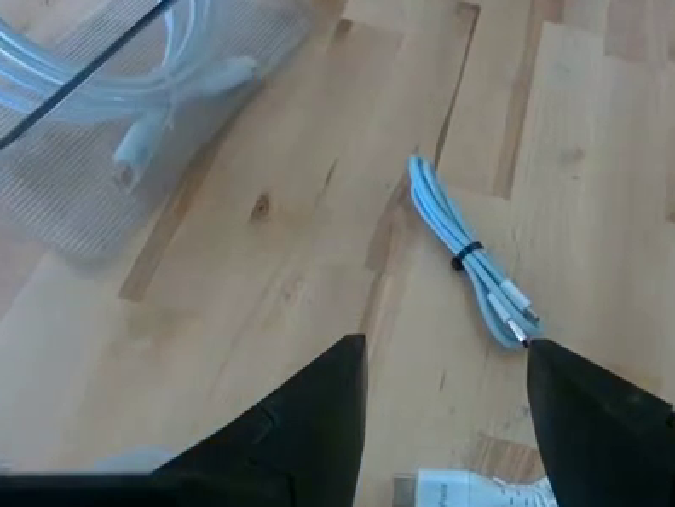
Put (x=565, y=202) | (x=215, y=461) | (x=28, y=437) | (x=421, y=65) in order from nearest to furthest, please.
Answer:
(x=215, y=461)
(x=28, y=437)
(x=565, y=202)
(x=421, y=65)

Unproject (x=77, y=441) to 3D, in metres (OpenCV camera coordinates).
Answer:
(-0.109, 0.080, 0.244)

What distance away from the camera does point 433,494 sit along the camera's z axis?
20.8cm

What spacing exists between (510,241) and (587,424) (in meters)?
0.218

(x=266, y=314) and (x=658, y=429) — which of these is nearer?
(x=658, y=429)

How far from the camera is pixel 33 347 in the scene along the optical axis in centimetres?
26.5

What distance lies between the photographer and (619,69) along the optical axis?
344 mm

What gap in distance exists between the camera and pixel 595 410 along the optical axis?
0.073 metres

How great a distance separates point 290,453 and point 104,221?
0.859 feet

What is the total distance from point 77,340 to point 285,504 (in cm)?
23.7

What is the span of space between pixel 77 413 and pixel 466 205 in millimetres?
211

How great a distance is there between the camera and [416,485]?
21.0cm

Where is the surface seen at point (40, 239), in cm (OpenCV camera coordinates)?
(-14.7, -0.7, 29.2)

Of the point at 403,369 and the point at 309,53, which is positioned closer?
the point at 403,369

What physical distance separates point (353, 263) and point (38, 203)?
0.166 meters

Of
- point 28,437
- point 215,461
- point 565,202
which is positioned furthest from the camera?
point 565,202

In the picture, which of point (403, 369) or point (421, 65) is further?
point (421, 65)

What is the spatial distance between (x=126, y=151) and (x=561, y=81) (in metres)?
0.263

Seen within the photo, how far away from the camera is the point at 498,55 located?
35.0 centimetres

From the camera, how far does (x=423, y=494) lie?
20.8 cm

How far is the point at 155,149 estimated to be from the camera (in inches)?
12.52

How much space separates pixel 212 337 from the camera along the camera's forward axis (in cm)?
26.5

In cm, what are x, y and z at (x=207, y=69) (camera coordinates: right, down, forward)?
(-7.6, -10.9, 33.9)
